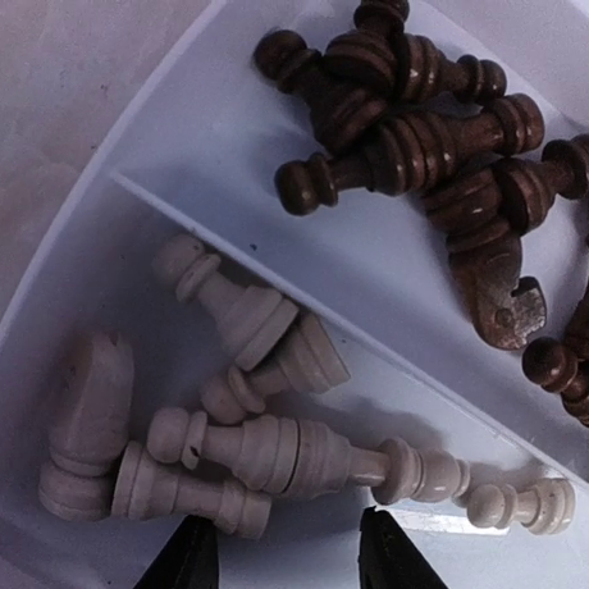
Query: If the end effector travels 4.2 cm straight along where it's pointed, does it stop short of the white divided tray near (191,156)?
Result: no
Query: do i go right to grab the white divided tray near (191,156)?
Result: no
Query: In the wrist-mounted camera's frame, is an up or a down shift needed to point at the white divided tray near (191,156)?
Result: up
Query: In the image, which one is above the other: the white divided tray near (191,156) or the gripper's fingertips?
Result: the white divided tray near (191,156)
